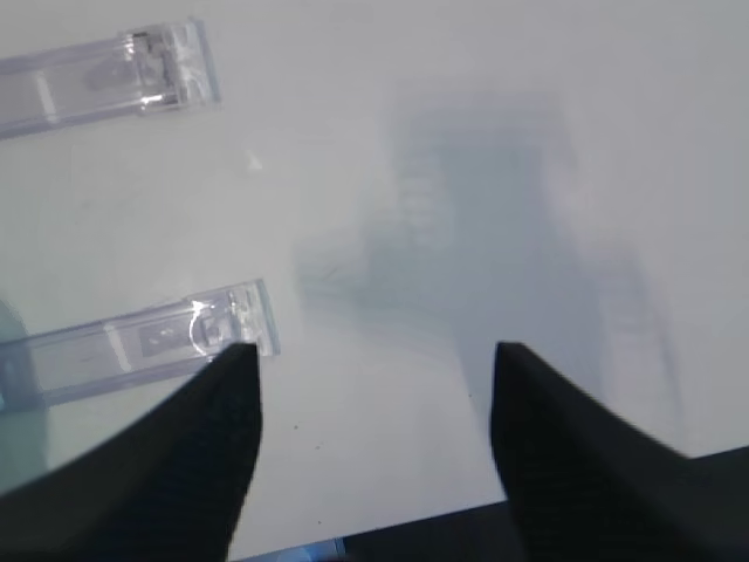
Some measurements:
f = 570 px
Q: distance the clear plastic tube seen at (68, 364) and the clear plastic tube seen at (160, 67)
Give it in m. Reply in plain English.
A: It's about 0.145m.
